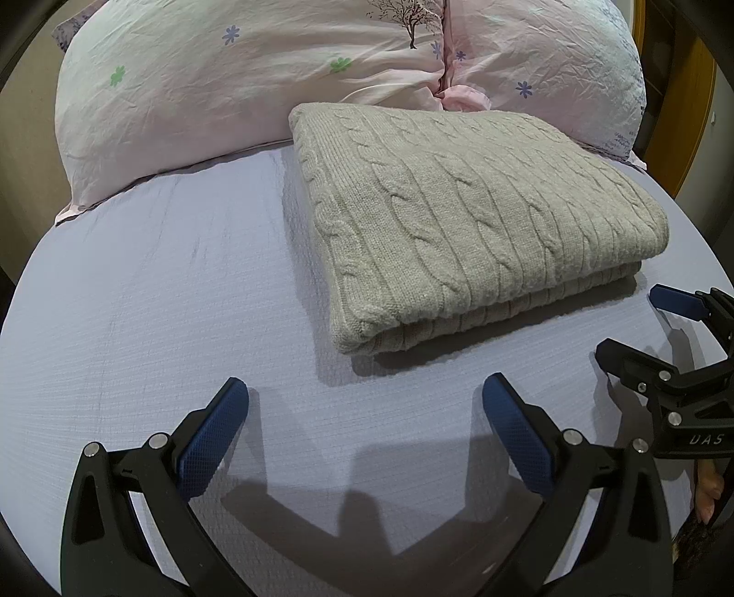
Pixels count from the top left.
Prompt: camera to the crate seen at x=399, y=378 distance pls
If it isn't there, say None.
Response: None

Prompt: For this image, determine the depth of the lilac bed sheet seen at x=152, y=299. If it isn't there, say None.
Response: 13.7cm

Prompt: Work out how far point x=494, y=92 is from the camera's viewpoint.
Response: 25.6cm

